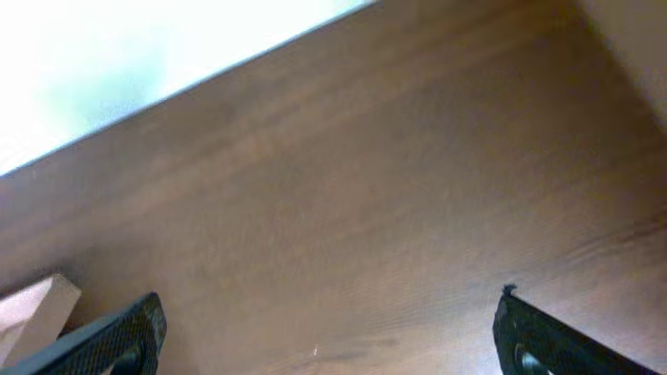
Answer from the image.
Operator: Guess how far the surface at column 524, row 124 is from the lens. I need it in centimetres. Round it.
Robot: Depth: 41 centimetres.
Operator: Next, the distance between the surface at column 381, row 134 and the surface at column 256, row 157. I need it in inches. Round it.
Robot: They're about 7 inches apart.
